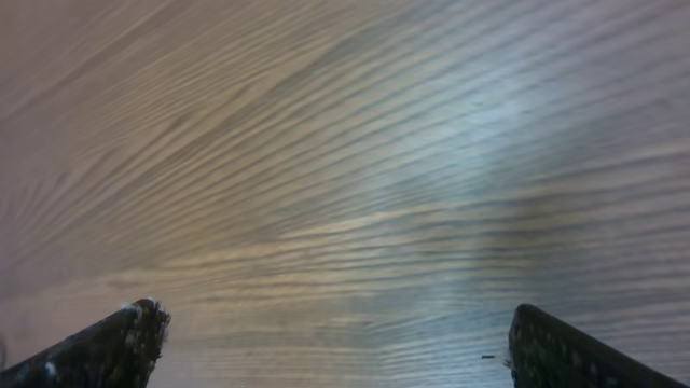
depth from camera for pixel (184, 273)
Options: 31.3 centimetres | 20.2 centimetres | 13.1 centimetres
31.3 centimetres
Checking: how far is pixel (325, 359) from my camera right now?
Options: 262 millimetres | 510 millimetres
262 millimetres
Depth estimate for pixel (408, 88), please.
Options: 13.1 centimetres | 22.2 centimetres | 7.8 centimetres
22.2 centimetres
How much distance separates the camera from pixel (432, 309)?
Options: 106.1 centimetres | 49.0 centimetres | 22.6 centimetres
22.6 centimetres
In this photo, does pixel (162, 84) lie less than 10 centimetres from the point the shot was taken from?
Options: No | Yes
No
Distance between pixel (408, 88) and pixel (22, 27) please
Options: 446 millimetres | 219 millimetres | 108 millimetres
446 millimetres
